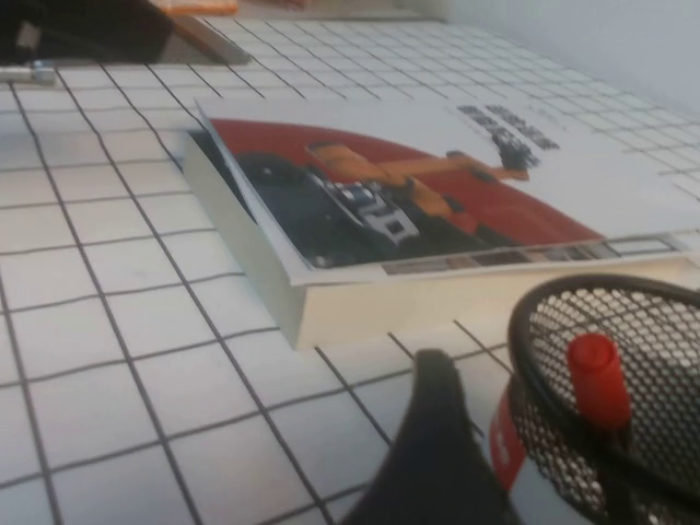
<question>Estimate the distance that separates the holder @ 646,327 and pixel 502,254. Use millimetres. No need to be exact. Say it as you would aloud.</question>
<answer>one hundred twenty millimetres</answer>
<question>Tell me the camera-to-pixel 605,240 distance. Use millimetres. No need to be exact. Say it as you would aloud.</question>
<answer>three hundred sixty-two millimetres</answer>
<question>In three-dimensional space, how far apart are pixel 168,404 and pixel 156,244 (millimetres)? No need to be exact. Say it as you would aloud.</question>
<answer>one hundred twenty-one millimetres</answer>
